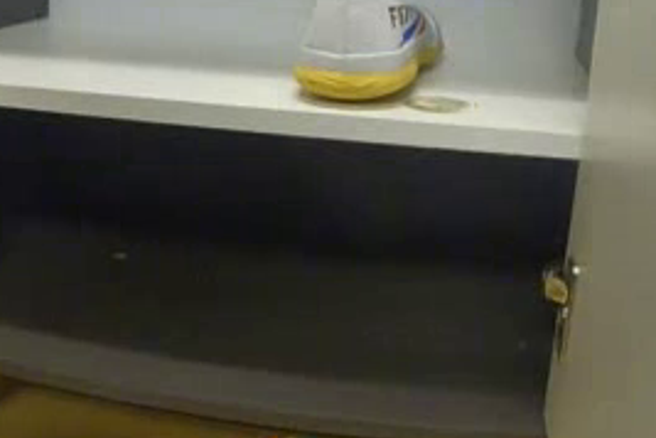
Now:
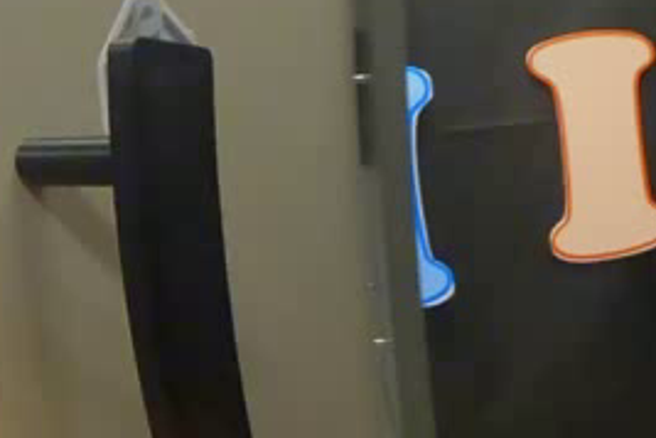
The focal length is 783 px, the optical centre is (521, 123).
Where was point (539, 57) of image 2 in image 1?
out of view
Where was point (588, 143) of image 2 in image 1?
out of view
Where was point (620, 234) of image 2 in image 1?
out of view
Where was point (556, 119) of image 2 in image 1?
out of view
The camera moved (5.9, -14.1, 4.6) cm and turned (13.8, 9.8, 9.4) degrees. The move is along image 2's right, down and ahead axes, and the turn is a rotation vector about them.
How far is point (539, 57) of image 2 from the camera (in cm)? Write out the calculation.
Match in image 1: out of view, so can't triangulate
Depth ≈ 94.7 cm
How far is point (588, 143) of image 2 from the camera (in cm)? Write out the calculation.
Match in image 1: out of view, so can't triangulate
Depth ≈ 96.3 cm
